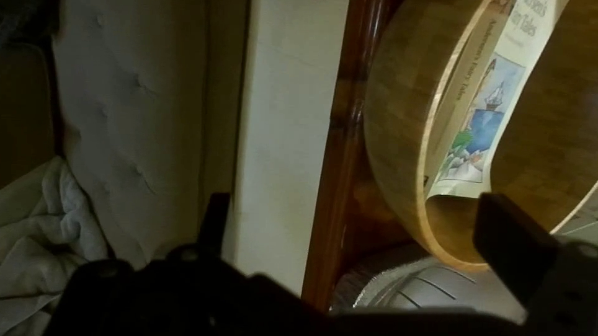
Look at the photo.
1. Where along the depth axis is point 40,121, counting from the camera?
84.1 cm.
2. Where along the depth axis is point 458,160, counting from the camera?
42.2 cm.
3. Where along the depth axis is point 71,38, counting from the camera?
77.6 cm.
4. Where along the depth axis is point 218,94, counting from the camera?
73.3 cm.
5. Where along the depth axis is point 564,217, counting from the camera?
44.2 cm.
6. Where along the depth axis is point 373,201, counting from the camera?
48.8 cm.
